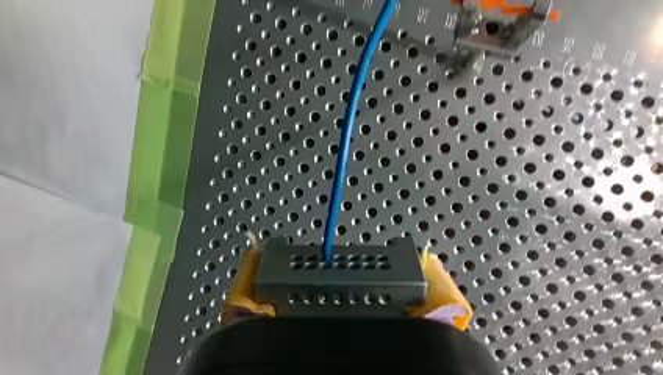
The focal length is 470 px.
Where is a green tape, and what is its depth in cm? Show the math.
Location: (168, 117)
Opposite edges: (129, 182), (183, 191)
Size in pixels = √((183 − 129)² + (191 − 182)²) = 55 px
Actual size ≈ 4.8 cm
Distance = focal length × actual size / size in pixels = 470 × 4.8 / 55 = 41.0 cm
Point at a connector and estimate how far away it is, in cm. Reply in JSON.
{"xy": [340, 271], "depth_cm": 11.3}
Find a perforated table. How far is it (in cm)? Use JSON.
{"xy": [548, 194], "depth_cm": 33.6}
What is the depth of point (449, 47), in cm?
33.3
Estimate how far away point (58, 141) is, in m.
0.406
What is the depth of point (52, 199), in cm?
41.6
